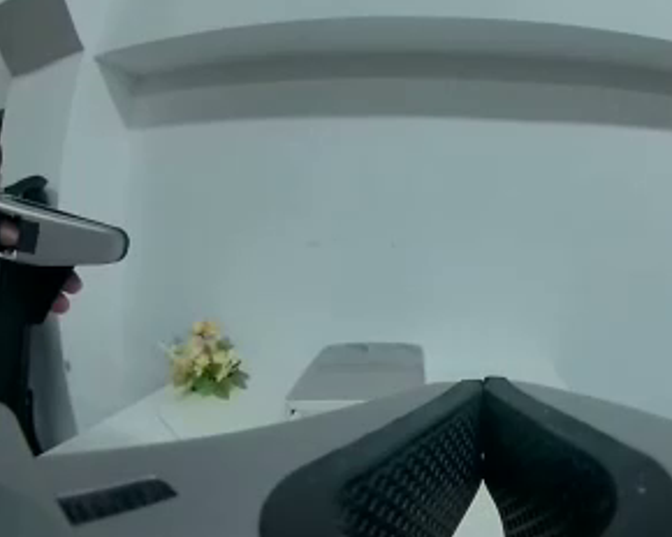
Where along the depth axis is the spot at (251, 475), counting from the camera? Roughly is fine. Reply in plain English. The spot at (251, 475) appears at a camera distance of 3 in.
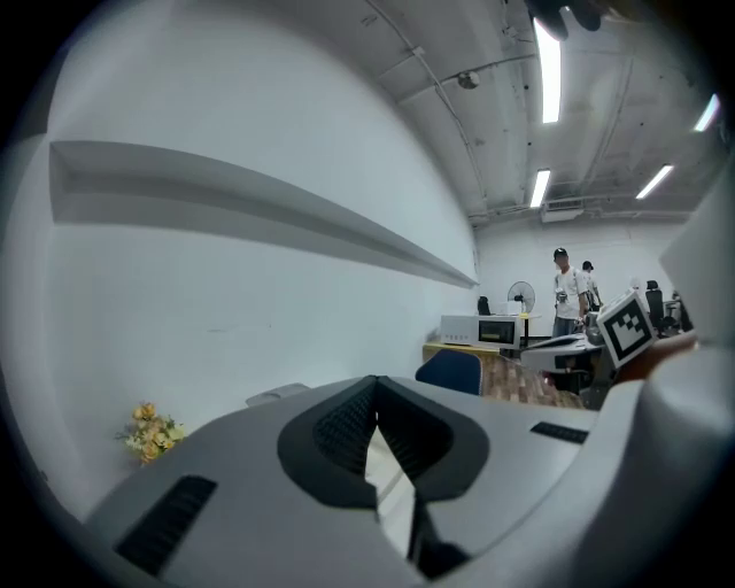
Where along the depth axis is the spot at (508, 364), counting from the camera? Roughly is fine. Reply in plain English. The spot at (508, 364) appears at a camera distance of 88 in.
